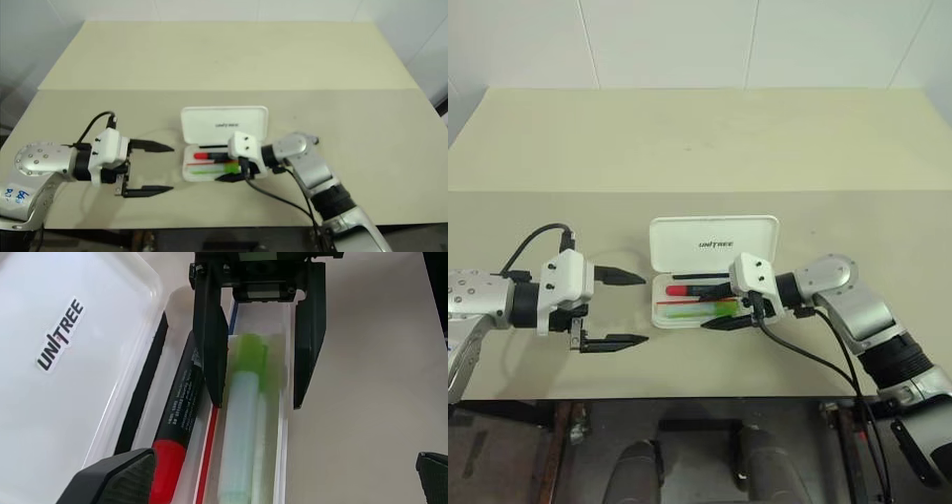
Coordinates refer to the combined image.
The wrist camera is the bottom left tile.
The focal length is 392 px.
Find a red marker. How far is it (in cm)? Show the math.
Position in the image: (175, 435)
Opposite edges: (162, 418), (193, 426)
Apparent span = √((193 − 162)² + (426 − 418)²) = 32 px
True span ≈ 1.7 cm
Depth = focal length × true span ÷ apparent span = 392 × 1.7 ÷ 32 = 20.8 cm
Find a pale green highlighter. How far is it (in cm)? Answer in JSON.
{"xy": [241, 435], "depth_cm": 20.0}
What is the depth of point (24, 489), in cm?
16.3
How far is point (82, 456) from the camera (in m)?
0.192
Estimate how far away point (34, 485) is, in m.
0.167
